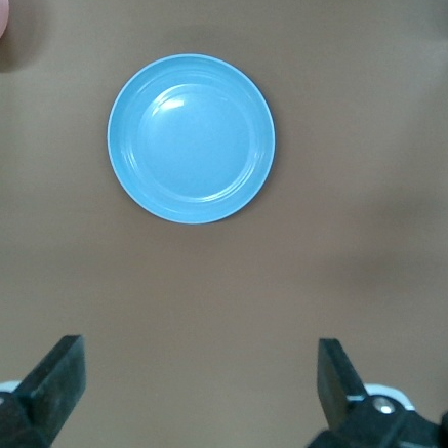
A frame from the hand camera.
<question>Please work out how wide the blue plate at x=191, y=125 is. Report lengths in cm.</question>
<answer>From the image, the width of the blue plate at x=191, y=125 is estimated at 19.9 cm.</answer>
